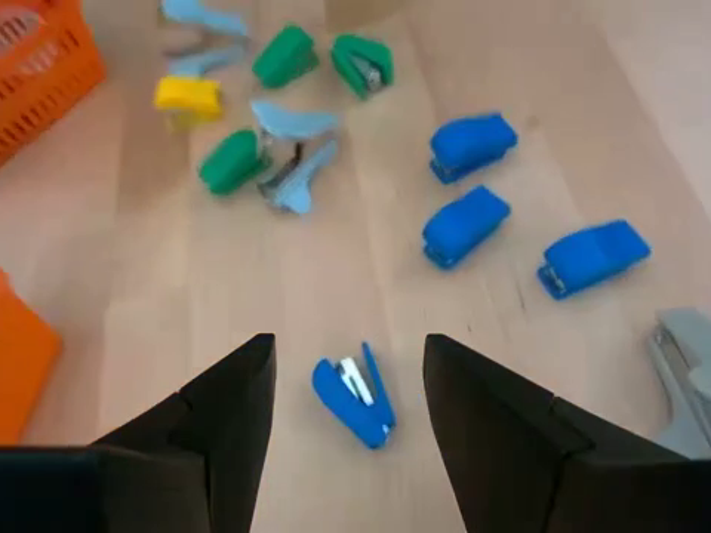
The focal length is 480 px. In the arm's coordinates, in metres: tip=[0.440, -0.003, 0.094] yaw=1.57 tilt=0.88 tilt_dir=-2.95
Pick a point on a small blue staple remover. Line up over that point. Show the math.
Small blue staple remover: at (354, 400)
Spot straight below the gripper: (381, 425)
Offset right in the image ≈ -0.010 m
Offset up in the image ≈ 0.009 m
Image right, in the arm's axes = (cos(yaw), sin(yaw)) = (cos(1.57), sin(1.57)) = (0.001, 1.000)
Image up, in the arm's axes = (-sin(yaw), cos(yaw)) = (-1.000, 0.001)
Move = offset right * image right + offset up * image up = -0.010 * (0.001, 1.000) + 0.009 * (-1.000, 0.001) = (-0.009, -0.010) m
New position = tip + move = (0.440, -0.003) + (-0.009, -0.010) = (0.431, -0.013) m
Length of the move = sqrt((-0.009)^2 + (-0.010)^2) = 0.013 m
Already lined up (within 0.02 m)? 0.013 < 0.02, so yes
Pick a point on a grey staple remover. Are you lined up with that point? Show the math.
Grey staple remover: at (707, 391)
Spot straight below the gripper: (381, 425)
Offset right in the image ≈ 0.099 m
Offset up in the image ≈ 0.001 m
Image right, in the arm's axes = (cos(yaw), sin(yaw)) = (cos(1.57), sin(1.57)) = (0.001, 1.000)
Image up, in the arm's axes = (-sin(yaw), cos(yaw)) = (-1.000, 0.001)
Move = offset right * image right + offset up * image up = 0.099 * (0.001, 1.000) + 0.001 * (-1.000, 0.001) = (-0.001, 0.099) m
New position = tip + move = (0.440, -0.003) + (-0.001, 0.099) = (0.439, 0.096) m
Length of the move = sqrt((-0.001)^2 + 0.099^2) = 0.099 m
Lined up (within 0.02 m)? 0.099 >= 0.02, so no
